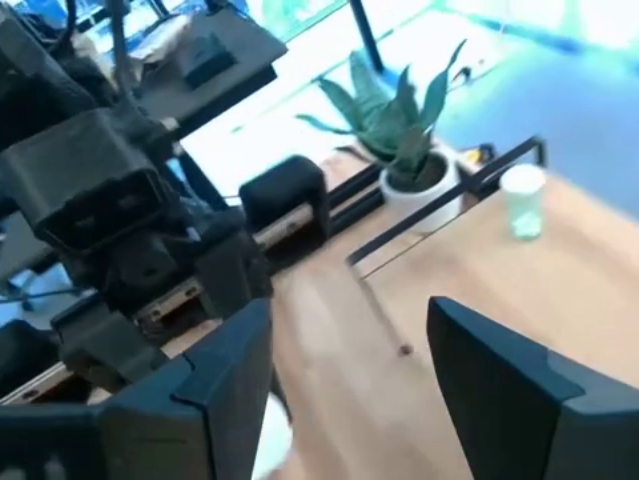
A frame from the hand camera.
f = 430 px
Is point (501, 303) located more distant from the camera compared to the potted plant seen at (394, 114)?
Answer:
No.
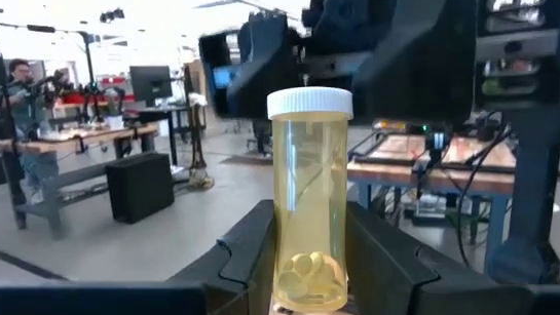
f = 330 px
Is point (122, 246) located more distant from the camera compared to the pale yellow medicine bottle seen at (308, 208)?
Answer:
Yes.
